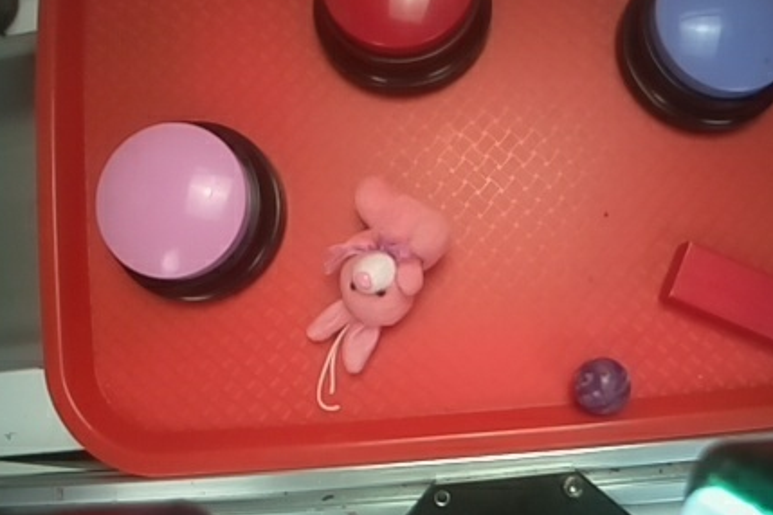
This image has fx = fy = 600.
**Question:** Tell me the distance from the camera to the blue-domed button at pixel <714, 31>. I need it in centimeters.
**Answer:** 25.9 centimeters

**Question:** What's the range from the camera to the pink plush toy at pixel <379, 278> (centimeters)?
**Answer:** 25.3 centimeters

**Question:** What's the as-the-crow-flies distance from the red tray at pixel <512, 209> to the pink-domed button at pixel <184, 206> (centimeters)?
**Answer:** 14.9 centimeters

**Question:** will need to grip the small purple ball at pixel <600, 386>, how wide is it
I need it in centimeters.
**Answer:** 2.7 centimeters

